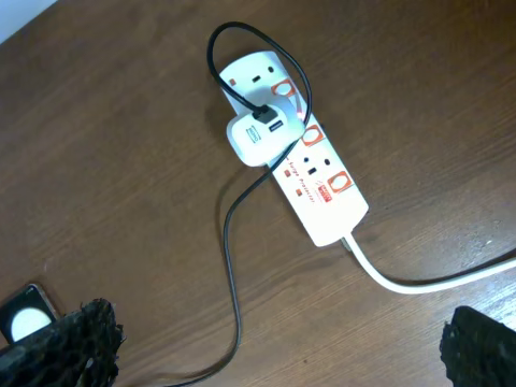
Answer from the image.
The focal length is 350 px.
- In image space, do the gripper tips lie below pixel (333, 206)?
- Yes.
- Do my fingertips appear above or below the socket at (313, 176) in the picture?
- Below.
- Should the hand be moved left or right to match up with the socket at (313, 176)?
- Right.
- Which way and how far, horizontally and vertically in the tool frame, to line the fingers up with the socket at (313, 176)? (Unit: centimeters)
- 2.6 cm to the right; 5.9 cm down.
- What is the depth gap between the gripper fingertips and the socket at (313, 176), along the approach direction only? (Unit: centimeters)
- ~25.1 cm.
